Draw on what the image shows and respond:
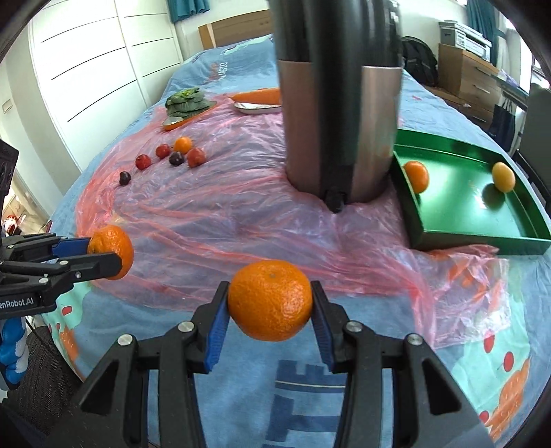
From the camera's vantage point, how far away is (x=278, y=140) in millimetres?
324

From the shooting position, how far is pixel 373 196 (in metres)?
0.229

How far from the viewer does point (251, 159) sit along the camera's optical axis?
0.993ft

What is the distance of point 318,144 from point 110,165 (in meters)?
0.505

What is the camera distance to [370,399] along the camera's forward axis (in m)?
0.041

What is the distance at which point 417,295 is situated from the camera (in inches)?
5.22

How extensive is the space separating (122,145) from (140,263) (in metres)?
0.511

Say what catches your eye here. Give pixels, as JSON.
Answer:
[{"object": "green tray", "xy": [472, 238]}]

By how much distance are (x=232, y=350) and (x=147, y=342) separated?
9.6 cm

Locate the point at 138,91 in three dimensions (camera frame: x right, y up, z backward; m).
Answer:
(-0.922, 0.986, -1.037)

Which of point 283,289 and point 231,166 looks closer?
point 283,289

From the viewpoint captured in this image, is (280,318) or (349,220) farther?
(349,220)

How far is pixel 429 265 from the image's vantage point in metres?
0.151

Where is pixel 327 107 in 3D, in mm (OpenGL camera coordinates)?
(48, 104, -151)

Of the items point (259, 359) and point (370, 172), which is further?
point (370, 172)

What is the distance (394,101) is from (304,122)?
96 mm

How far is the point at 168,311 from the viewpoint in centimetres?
17.5

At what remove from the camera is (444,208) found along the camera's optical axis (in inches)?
7.71
